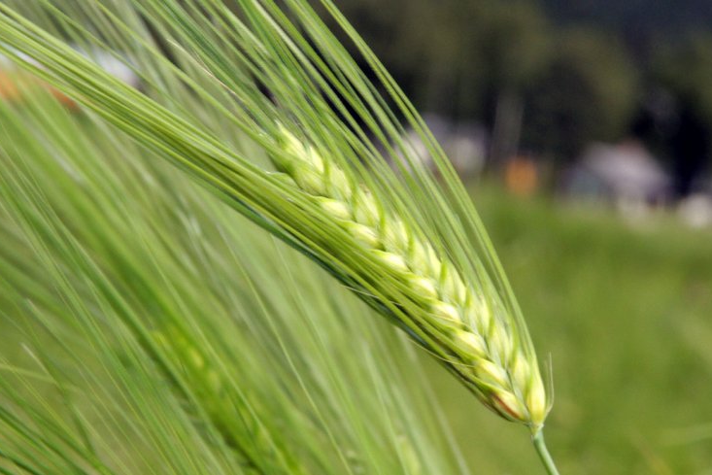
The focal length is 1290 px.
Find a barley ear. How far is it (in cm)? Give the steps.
Location: (419, 288)
Opposite edges: (276, 134), (544, 419)
Size in pixels = √((544 − 276)² + (419 − 134)²) = 391 px
Real size ≈ 7.5 cm
Depth = focal length × real size ÷ size in pixels = 1290 × 7.5 ÷ 391 = 24.7 cm
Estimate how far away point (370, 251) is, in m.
0.240
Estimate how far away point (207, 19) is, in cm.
24.9
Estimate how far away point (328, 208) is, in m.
0.238
